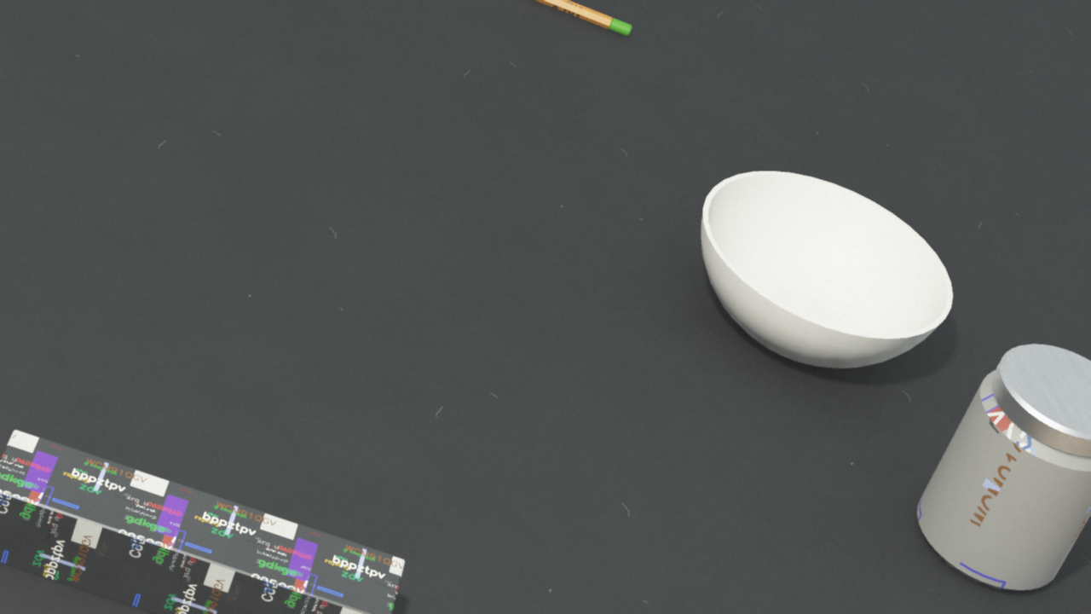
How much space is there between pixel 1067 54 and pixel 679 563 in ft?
2.444

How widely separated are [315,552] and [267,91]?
0.443 m

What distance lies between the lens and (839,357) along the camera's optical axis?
5.286 feet

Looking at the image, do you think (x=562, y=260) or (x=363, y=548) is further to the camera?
(x=562, y=260)

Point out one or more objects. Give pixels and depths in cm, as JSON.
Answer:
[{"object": "jar", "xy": [1016, 472], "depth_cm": 149.6}]

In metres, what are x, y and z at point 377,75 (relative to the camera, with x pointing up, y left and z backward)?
(0.139, 0.101, -1.750)

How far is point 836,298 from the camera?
5.602 feet

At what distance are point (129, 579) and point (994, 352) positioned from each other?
62.5 centimetres

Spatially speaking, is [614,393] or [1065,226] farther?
[1065,226]

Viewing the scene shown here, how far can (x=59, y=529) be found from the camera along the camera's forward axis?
129.8 cm

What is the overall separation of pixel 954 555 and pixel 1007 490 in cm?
5.4

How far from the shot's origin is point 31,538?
130.3 centimetres

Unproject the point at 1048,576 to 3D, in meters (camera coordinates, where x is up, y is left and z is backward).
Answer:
(-0.143, -0.268, -1.544)

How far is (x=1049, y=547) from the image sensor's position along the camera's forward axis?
4.997 feet

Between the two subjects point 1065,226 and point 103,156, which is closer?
point 103,156

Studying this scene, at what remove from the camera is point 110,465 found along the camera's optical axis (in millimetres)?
1328

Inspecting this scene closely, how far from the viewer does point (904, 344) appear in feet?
5.301

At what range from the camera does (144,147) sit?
5.282 ft
